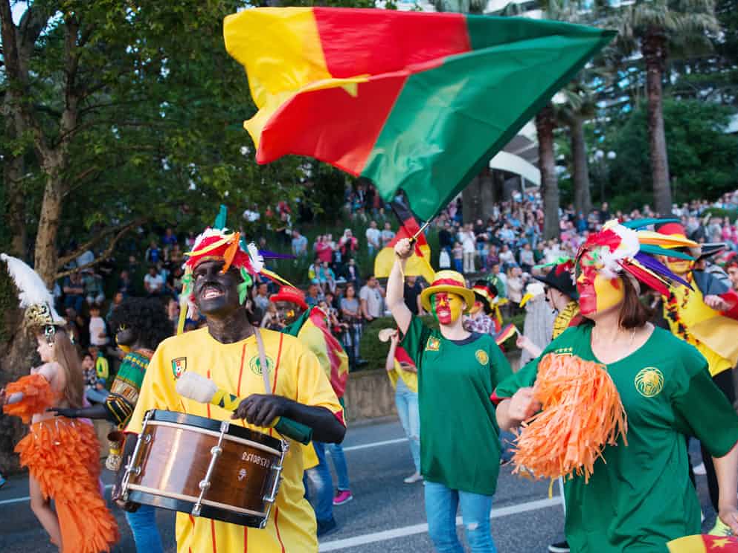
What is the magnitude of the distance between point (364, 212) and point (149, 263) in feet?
34.6

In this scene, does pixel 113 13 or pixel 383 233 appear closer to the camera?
pixel 113 13

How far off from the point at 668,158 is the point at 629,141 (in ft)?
8.25

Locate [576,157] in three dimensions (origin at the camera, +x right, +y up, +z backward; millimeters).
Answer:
(8708, 5019, -35170)

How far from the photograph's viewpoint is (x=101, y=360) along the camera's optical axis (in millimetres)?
7265

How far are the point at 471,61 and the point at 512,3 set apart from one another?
26.0 m

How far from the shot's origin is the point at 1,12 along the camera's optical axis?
39.0 ft

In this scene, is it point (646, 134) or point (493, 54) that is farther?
point (646, 134)

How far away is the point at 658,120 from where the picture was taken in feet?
97.9

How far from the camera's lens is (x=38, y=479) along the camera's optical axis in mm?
6206

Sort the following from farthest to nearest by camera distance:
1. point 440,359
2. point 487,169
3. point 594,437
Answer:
point 487,169 → point 440,359 → point 594,437

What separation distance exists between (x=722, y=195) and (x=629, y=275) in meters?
45.0

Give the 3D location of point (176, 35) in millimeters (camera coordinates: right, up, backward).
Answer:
(-2482, 3120, -11006)

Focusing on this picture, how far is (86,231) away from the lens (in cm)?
1570

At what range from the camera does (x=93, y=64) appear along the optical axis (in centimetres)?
1167

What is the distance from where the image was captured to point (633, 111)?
4924cm

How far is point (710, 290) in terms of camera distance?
633cm

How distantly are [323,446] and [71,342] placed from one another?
8.12 feet

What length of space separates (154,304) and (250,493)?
2.94 metres

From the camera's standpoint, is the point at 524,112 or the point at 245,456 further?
the point at 524,112

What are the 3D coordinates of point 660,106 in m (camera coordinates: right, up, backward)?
(10.43, 6.09, -29.87)

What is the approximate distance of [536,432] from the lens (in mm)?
3149

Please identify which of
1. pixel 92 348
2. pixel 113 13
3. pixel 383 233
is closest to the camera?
pixel 113 13
